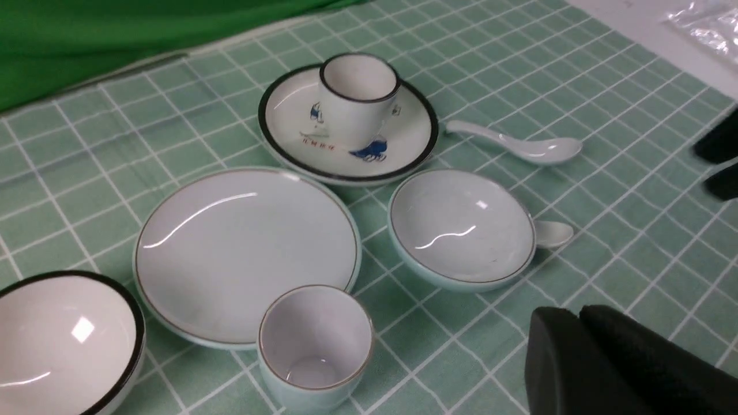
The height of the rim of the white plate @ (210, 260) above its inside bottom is 0.014 m.
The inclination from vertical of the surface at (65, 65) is 19 degrees.
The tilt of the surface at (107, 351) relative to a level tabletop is 37 degrees.
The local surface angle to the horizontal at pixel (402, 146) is 19 degrees.
